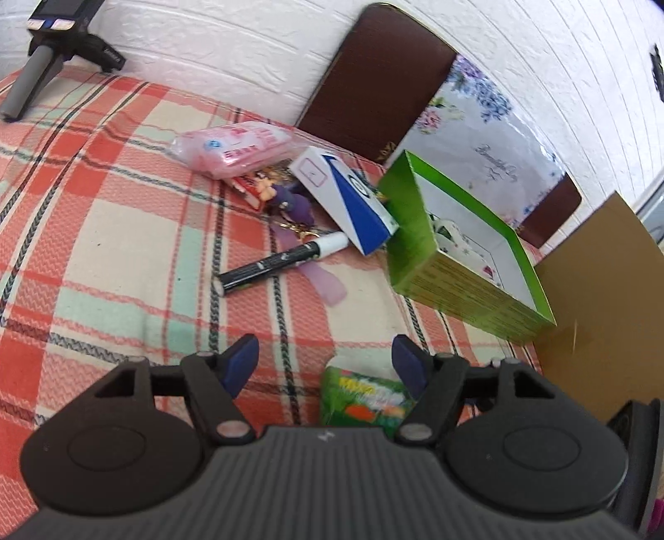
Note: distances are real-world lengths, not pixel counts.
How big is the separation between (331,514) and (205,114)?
41.9cm

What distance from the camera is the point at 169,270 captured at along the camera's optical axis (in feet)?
0.65

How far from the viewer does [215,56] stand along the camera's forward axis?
1.165ft

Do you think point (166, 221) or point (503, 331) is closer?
point (166, 221)

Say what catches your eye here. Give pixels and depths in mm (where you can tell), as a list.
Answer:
- pink pack (237, 146): 256 mm
- packet (365, 399)
- black marker (278, 262): 237 mm
- blue-white carton (353, 200): 282 mm
- pink strip (324, 283): 272 mm
- purple figurine (286, 204): 275 mm

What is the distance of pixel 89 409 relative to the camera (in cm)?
5.6

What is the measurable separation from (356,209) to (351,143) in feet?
0.87

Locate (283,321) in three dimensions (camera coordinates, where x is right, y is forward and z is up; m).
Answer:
(-0.030, 0.227, -0.039)

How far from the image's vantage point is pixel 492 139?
1.687 feet

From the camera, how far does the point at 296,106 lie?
44.8 cm

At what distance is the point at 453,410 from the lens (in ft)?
0.23

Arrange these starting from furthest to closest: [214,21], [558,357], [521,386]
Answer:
1. [558,357]
2. [214,21]
3. [521,386]

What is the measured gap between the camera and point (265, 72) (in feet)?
1.29

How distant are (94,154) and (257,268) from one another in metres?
0.19

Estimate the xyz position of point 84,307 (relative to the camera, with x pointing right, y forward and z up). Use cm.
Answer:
(-14.6, 14.7, -2.4)

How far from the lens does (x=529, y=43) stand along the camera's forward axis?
0.36m

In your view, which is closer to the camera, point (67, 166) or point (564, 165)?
point (67, 166)

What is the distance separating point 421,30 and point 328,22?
141 millimetres
